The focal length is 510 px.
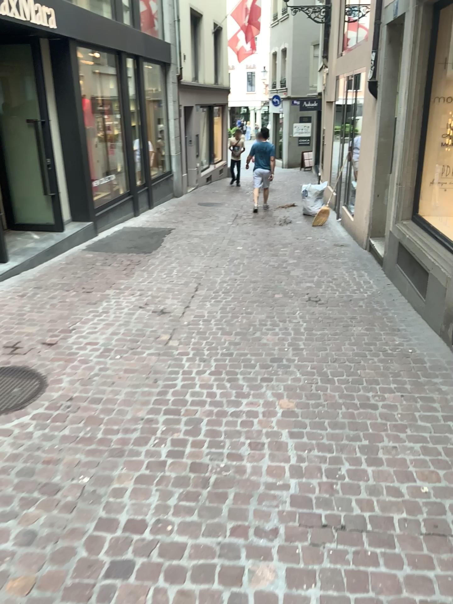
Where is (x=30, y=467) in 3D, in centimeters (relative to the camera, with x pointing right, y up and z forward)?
(-96, -85, 249)

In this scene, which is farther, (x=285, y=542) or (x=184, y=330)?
(x=184, y=330)

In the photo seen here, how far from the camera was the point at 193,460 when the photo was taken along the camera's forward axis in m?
2.52

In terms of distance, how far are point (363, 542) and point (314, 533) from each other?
0.63 feet

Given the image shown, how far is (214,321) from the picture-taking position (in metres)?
4.46

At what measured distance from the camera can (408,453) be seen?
99.4 inches

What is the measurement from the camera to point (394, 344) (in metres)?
3.79

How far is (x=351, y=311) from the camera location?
4.53 m

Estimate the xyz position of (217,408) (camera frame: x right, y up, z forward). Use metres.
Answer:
(-0.05, -0.67, 3.02)

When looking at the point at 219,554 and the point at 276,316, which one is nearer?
the point at 219,554

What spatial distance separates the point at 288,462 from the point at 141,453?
2.44ft

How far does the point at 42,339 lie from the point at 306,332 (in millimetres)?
2119

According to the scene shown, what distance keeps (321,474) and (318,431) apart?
0.36 meters

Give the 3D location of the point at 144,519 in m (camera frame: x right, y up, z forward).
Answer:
(-0.35, -0.95, 2.14)

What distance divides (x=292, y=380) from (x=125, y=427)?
3.73ft

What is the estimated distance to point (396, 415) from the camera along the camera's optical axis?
2855 mm

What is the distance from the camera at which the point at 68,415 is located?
2.96 m

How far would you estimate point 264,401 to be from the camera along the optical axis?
10.1ft

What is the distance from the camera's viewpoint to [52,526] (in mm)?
2117

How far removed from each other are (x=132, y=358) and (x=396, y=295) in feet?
8.71
